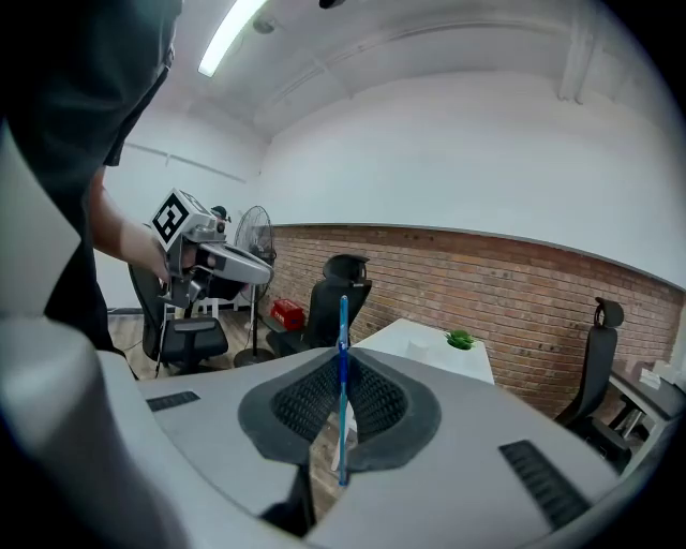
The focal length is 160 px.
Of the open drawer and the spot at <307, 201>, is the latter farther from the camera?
I can't tell, because I don't see any open drawer.
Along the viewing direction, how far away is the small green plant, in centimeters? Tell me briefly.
57 cm.
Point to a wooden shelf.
I can't answer that: there isn't a wooden shelf in the photo.
